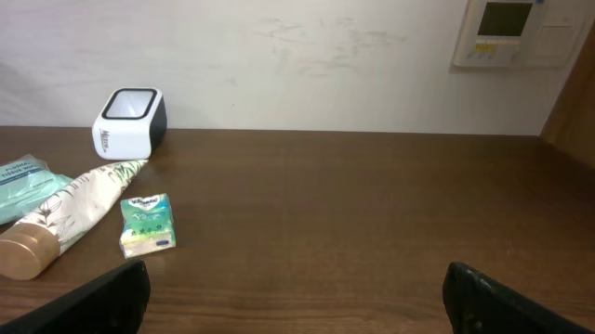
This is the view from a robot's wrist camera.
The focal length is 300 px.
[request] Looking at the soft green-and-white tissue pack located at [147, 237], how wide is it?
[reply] 2.0 inches
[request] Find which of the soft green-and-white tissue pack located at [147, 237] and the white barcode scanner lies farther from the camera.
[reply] The white barcode scanner
